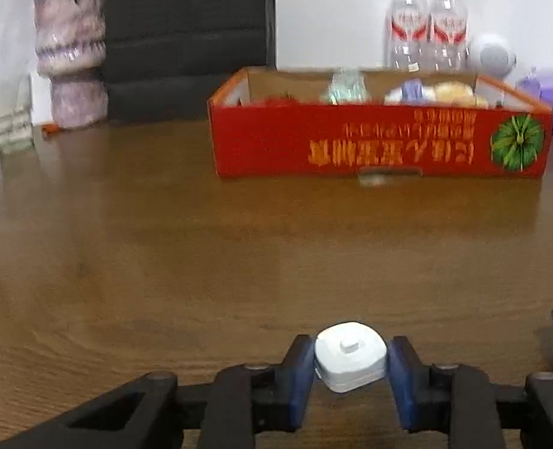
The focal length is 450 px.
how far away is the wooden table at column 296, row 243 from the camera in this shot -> Approx. 305 mm
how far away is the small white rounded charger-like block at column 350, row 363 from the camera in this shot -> Approx. 142 mm
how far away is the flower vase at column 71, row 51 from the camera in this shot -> Approx. 612 mm
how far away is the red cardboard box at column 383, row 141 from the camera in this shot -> Approx. 388 mm
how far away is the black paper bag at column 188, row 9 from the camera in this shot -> Approx. 582 mm
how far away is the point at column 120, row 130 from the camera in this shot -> Approx. 625 mm
